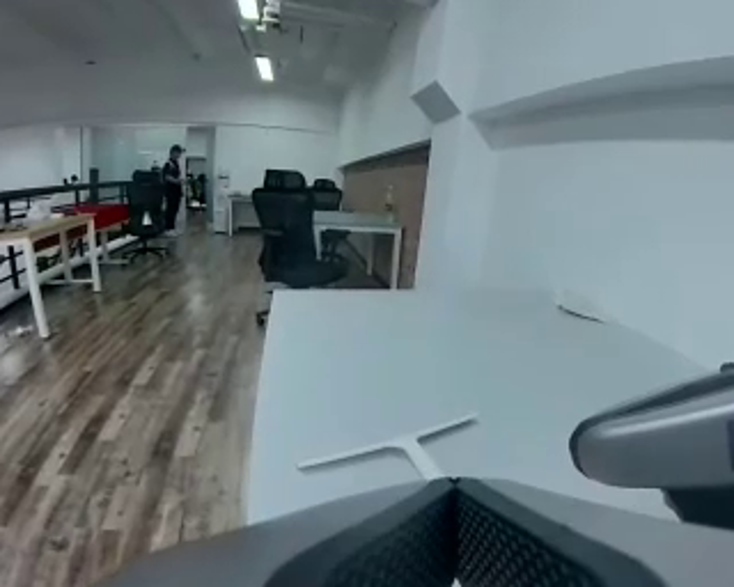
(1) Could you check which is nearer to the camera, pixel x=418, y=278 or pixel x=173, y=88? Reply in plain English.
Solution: Pixel x=418, y=278, I think.
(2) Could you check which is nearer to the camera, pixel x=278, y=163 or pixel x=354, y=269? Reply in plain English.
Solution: Pixel x=354, y=269, I think.
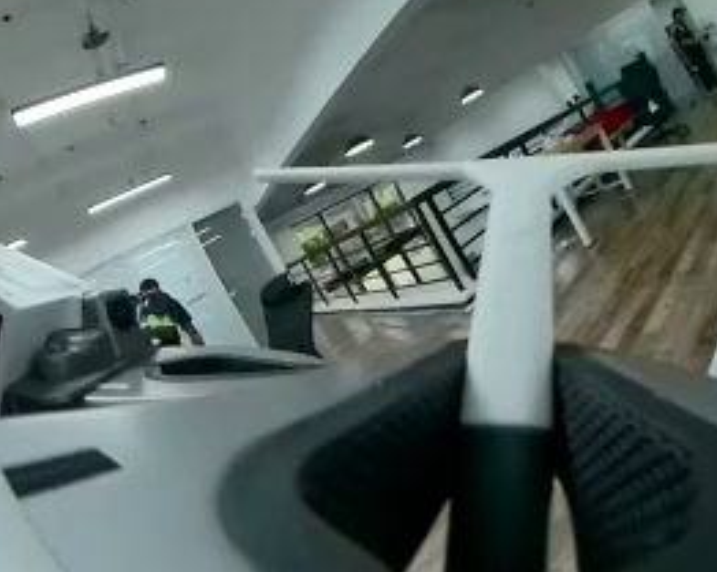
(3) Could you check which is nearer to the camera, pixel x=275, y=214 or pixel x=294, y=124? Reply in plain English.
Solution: Pixel x=294, y=124, I think.
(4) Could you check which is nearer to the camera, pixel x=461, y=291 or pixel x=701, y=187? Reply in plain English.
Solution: Pixel x=701, y=187, I think.
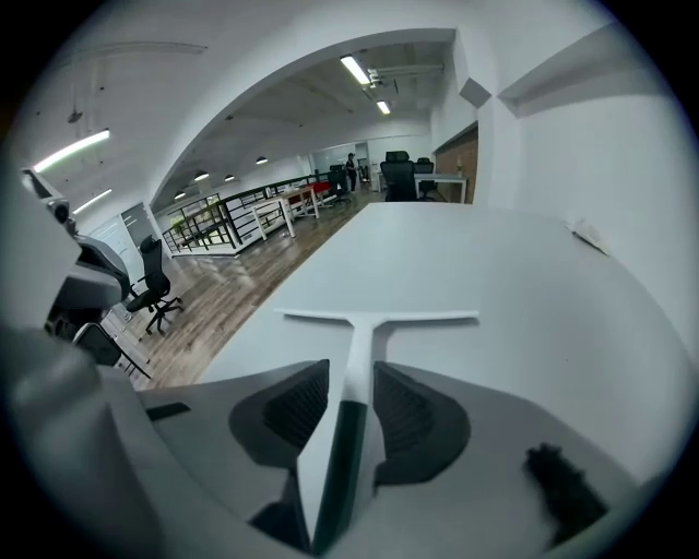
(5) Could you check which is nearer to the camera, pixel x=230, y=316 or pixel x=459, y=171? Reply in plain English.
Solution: Pixel x=230, y=316, I think.
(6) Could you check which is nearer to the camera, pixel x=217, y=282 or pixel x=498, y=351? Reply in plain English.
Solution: Pixel x=498, y=351, I think.
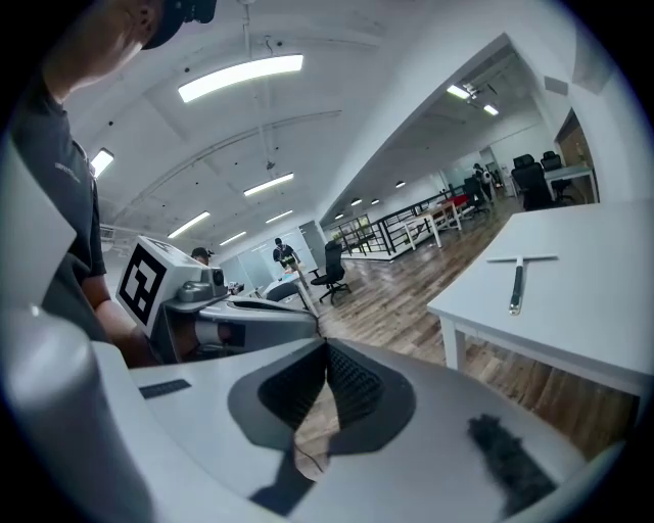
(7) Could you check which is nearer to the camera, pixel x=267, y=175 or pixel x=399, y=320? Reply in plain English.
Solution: Pixel x=399, y=320, I think.
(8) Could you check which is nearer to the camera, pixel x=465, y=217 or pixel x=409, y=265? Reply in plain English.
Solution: Pixel x=409, y=265, I think.
